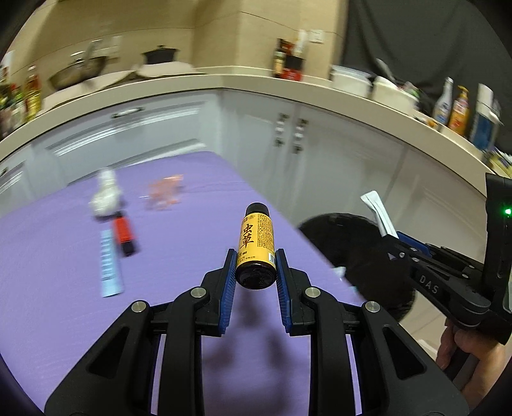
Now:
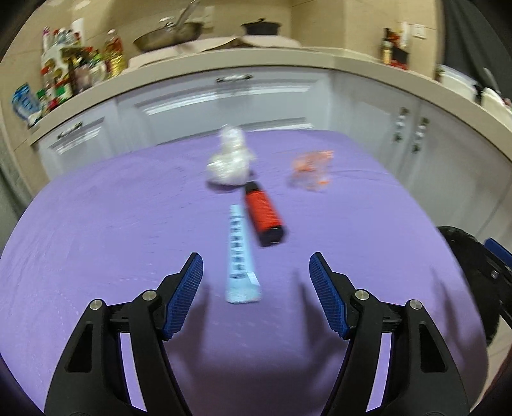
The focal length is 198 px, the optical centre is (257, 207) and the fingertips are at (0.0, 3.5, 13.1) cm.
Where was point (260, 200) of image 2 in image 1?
[121, 225]
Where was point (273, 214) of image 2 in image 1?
[127, 233]
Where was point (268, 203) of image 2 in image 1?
[126, 226]
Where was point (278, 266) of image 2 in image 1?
[134, 269]
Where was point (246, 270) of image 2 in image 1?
[113, 273]
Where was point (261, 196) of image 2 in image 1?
[122, 222]
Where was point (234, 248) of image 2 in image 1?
[105, 260]
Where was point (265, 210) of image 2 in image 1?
[122, 232]
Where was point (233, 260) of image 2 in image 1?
[105, 267]
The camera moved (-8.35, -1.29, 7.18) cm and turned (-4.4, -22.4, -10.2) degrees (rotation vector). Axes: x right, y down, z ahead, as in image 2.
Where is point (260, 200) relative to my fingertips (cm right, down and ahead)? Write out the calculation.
In image 1: (121, 225)
Lens distortion: too large to triangulate
Estimated depth ≈ 18.5 cm
Right of the camera = (x - centre x) · depth / focal length = (260 - 257) · 18.5 / 198 = 0.3 cm
Down from the camera = (y - centre y) · depth / focal length = (200 - 207) · 18.5 / 198 = -0.7 cm
From the fingertips = (right, down, depth) - fingertips = (0.3, -0.7, 18.5) - (0.0, 3.5, 13.1) = (0.3, -4.2, 5.4) cm
Between the fingers? no
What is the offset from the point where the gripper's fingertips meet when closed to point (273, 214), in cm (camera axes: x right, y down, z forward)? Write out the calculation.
In image 1: (127, 233)
Lens distortion: too large to triangulate
Estimated depth ≈ 17.3 cm
Right of the camera = (x - centre x) · depth / focal length = (273 - 257) · 17.3 / 198 = 1.4 cm
Down from the camera = (y - centre y) · depth / focal length = (214 - 207) · 17.3 / 198 = 0.6 cm
From the fingertips = (right, down, depth) - fingertips = (1.4, 0.6, 17.3) - (0.0, 3.5, 13.1) = (1.4, -2.9, 4.2) cm
Between the fingers? no
